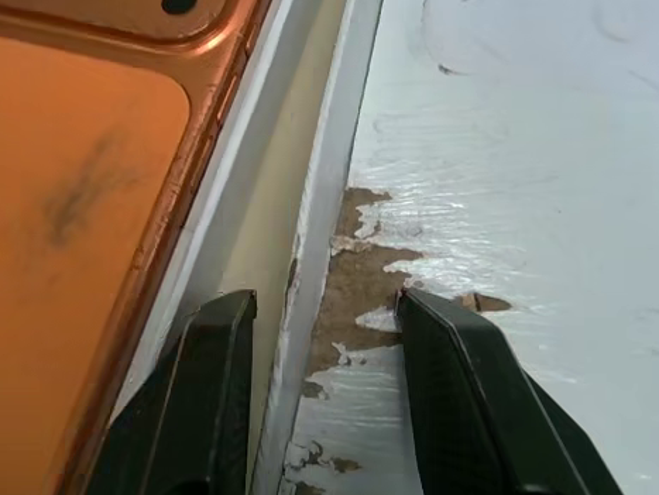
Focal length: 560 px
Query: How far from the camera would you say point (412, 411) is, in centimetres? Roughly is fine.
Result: 8 centimetres
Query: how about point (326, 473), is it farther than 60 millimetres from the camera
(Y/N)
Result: Y
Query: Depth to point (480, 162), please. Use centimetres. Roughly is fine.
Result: 11 centimetres
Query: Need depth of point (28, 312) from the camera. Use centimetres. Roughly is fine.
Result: 9 centimetres
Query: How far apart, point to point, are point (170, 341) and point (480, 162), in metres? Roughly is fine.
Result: 0.07 metres
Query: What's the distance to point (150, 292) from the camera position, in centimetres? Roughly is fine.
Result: 9 centimetres
